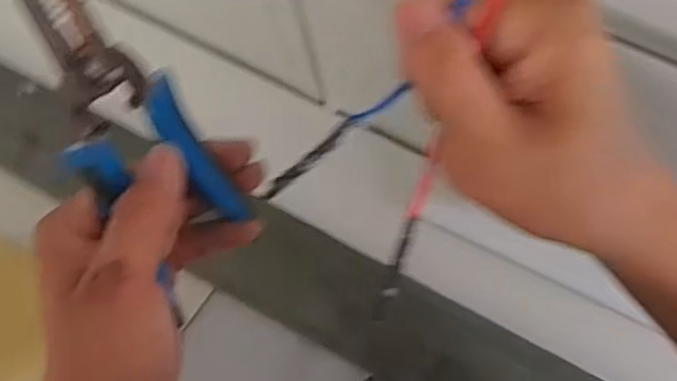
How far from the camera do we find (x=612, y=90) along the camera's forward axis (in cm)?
23.1

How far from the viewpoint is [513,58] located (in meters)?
0.227

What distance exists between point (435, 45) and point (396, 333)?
55.1cm

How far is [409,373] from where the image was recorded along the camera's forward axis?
71.6 cm

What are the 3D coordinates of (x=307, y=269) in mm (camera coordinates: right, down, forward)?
(-36, 95, 787)

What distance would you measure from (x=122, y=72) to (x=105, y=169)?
0.133 feet

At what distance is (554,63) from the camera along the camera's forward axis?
0.736ft

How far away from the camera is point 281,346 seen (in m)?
0.747

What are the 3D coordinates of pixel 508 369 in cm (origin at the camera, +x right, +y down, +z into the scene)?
(18.0, 19.0, 69.3)

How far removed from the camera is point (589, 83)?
0.227 metres

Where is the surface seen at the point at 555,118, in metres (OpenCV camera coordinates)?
(0.073, -0.024, 0.227)

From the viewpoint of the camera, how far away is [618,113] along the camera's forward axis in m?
0.234

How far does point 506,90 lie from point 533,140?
0.80 inches

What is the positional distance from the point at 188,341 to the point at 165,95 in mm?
514

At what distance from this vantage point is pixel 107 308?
9.97 inches

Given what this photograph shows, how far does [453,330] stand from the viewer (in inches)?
27.68
